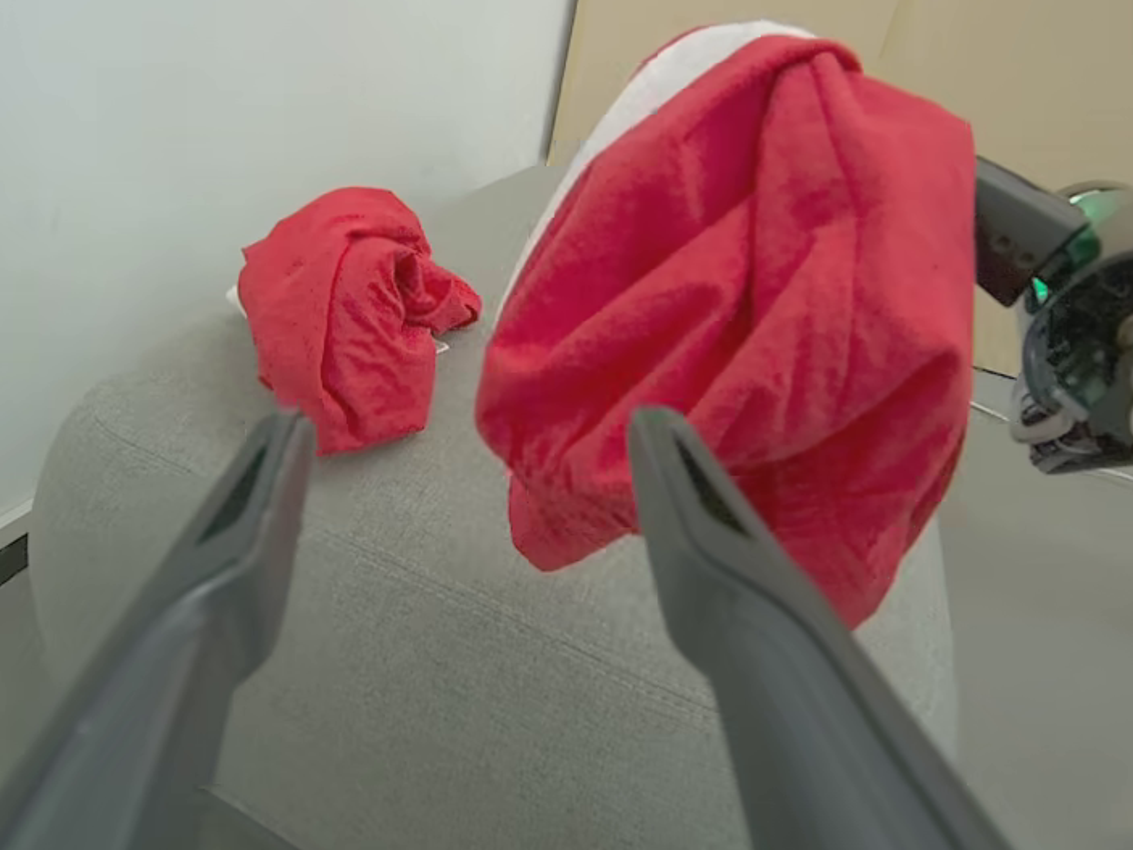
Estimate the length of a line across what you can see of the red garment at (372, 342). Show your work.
Physical span ≈ 14.7 cm
Endpoints: (278, 223), (428, 413)
Span in the image = sqrt((428 - 278)^2 + (413 - 223)^2) = 242 px
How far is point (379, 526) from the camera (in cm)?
42.3
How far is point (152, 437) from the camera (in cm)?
47.2
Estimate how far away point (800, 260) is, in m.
0.168
